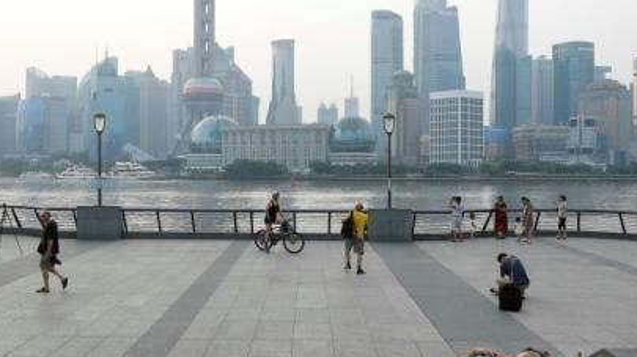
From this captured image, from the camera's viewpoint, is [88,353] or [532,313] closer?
[88,353]

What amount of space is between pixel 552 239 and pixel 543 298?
1103cm

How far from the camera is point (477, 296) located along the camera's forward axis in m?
12.7

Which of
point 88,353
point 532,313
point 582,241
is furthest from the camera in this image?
point 582,241

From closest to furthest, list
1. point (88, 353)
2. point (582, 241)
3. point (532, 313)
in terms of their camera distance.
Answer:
point (88, 353), point (532, 313), point (582, 241)

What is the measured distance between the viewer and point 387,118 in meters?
23.0

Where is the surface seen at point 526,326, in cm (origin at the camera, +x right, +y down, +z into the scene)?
(299, 214, 1036)

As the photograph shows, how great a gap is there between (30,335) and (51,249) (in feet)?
11.4

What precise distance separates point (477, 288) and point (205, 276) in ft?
18.0

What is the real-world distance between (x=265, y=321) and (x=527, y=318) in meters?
4.01

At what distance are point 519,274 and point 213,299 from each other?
16.7ft

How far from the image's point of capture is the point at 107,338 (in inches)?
361

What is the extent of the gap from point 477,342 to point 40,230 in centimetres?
1625

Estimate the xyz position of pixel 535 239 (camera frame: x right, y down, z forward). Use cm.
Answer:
(697, 198, 2312)

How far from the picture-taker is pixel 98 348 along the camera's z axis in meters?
8.68

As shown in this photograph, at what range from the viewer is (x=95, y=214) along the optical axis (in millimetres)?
21648

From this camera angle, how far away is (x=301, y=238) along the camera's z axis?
63.4 ft

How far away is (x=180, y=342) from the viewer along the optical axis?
354 inches

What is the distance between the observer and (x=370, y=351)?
8.69m

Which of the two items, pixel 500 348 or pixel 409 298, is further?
pixel 409 298

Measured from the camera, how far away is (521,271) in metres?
11.6

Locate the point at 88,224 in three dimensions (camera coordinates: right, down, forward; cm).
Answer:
(-712, 142, 2160)

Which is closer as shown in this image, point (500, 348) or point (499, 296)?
point (500, 348)
